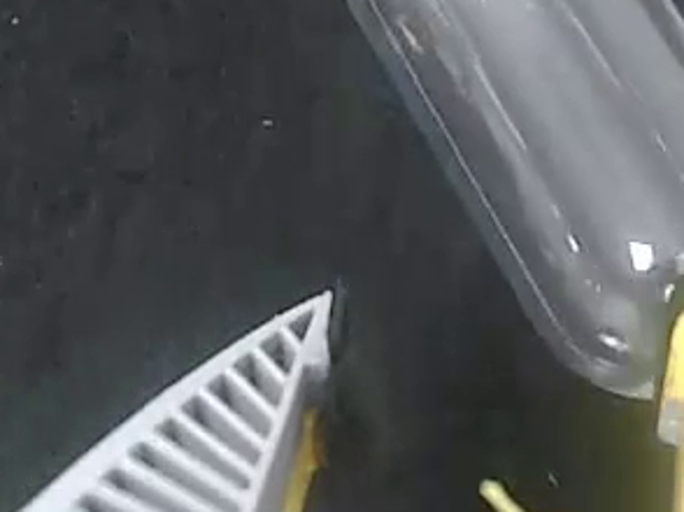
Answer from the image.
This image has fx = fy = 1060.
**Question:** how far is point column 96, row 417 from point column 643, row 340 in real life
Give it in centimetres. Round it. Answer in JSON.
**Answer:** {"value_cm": 8}

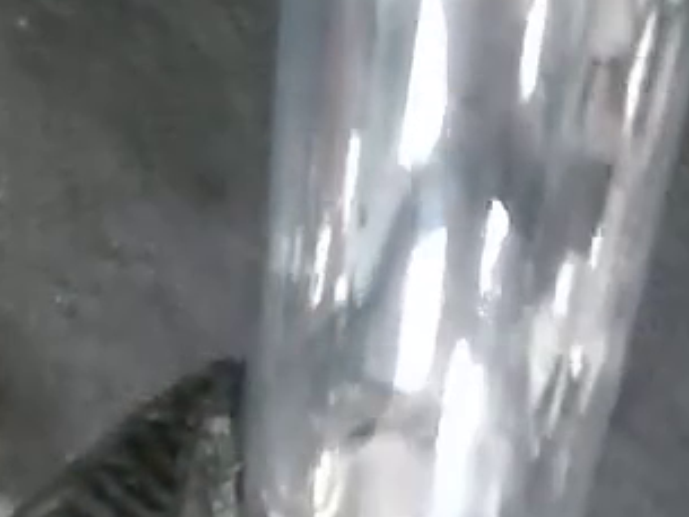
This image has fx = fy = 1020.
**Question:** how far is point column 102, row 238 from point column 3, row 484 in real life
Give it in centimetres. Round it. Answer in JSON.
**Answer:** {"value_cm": 5}

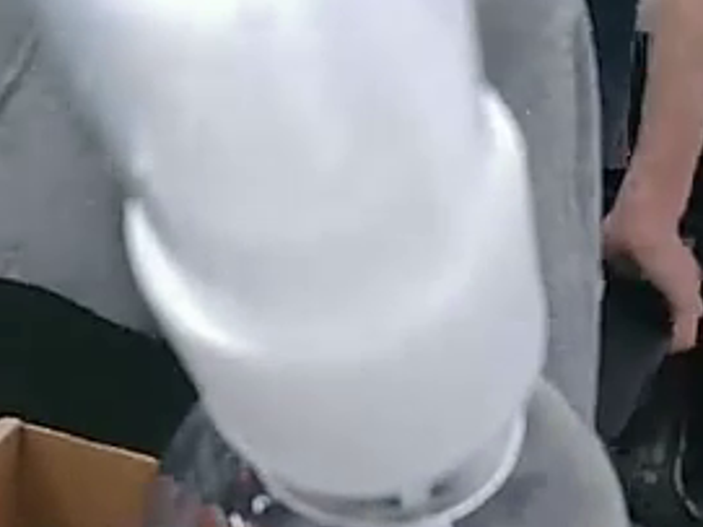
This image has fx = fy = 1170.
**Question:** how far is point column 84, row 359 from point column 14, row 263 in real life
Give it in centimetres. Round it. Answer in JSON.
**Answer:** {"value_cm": 9}

